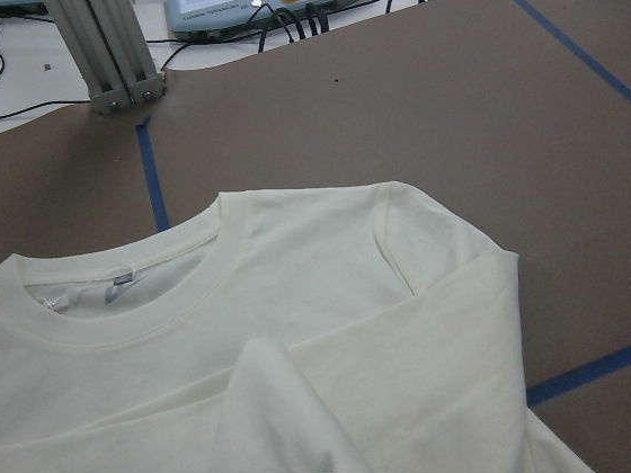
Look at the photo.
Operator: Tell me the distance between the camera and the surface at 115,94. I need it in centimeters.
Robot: 47.5 centimeters.
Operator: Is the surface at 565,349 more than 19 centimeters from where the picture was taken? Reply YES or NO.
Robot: YES.
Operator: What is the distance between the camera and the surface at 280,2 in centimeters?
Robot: 71.5 centimeters.
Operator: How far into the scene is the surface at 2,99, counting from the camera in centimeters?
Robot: 70.2 centimeters.
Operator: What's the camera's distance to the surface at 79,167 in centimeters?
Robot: 45.6 centimeters.
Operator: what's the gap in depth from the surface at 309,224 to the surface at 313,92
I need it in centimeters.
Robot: 9.2 centimeters.
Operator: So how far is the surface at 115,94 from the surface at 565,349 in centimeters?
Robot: 41.9 centimeters.
